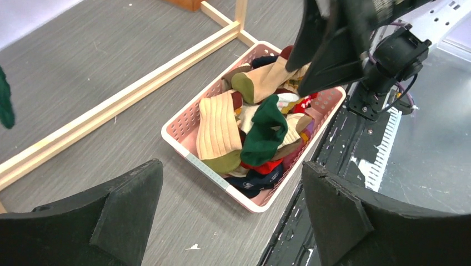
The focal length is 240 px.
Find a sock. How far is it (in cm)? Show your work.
Pixel: (267, 133)
Edge pixels: (252, 165), (277, 107)
Span in pixels = sqrt((277 - 252)^2 + (165 - 107)^2) = 63 px
True span: about 10.0 cm
Depth = focal length * true span / span in pixels = 240 * 10.0 / 63 = 38.1 cm
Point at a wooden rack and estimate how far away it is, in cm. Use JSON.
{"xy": [69, 134], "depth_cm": 42.5}
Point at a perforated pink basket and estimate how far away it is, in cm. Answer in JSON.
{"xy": [180, 127], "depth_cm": 42.9}
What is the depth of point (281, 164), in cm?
39.8
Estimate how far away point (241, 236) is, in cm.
40.0
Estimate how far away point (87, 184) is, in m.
0.416
